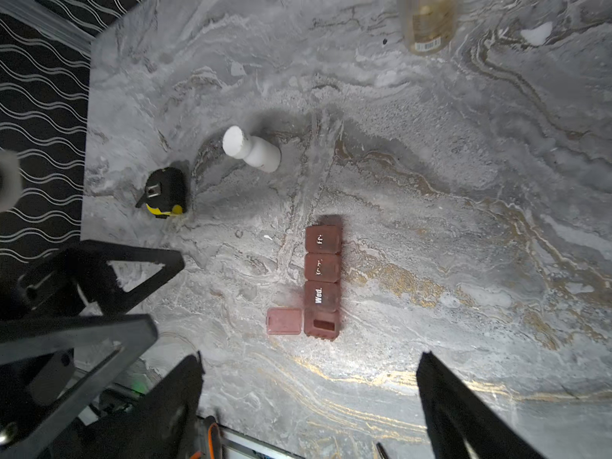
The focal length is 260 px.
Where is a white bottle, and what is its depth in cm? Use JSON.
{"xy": [251, 149], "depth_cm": 29.2}
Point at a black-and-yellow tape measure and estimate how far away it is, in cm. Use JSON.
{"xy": [164, 192], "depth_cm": 40.0}
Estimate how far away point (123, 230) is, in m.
0.500
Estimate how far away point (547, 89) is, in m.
0.220
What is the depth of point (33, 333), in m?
0.114
